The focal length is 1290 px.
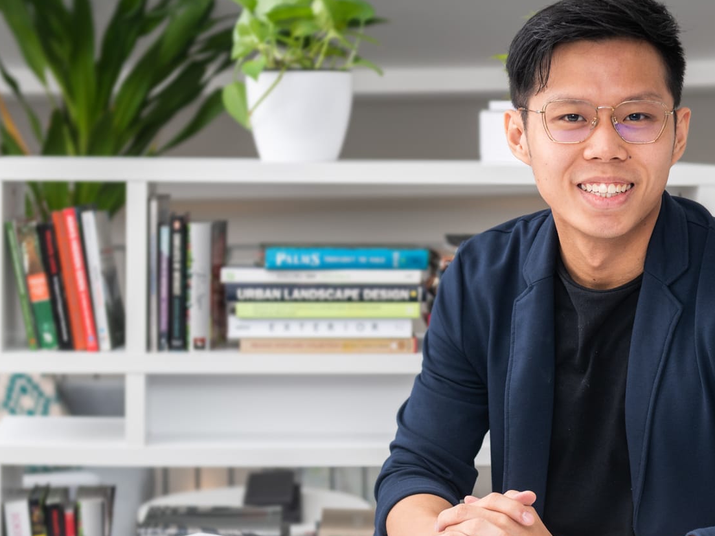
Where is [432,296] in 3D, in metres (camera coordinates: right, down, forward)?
(0.14, 0.05, 2.44)

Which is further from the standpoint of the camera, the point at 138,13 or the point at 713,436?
the point at 138,13

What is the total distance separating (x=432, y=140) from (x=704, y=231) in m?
3.07

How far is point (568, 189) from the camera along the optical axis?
4.53 ft

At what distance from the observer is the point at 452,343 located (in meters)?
1.49

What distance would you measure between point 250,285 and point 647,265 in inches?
44.2

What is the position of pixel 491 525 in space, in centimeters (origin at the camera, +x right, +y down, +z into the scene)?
(11, 22, 109)

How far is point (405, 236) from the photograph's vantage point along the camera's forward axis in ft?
15.5

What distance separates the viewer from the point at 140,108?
11.7 feet

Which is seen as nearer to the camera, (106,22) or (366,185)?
(366,185)

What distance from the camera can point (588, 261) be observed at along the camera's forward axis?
1.44 meters

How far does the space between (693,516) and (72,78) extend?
2.56 m

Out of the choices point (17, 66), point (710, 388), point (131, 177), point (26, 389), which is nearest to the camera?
point (710, 388)

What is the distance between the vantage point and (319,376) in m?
2.47

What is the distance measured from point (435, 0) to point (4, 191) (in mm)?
1801

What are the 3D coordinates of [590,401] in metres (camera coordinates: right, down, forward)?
(0.27, 0.15, 1.46)

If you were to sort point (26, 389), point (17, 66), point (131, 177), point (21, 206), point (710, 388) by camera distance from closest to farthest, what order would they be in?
point (710, 388)
point (131, 177)
point (21, 206)
point (26, 389)
point (17, 66)

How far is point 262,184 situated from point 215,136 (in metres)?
1.82

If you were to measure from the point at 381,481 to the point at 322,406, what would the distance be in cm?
106

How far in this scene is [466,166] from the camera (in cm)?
235

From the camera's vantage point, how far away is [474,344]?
58.5 inches

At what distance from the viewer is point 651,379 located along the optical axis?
1.36 m

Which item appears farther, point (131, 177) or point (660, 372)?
point (131, 177)
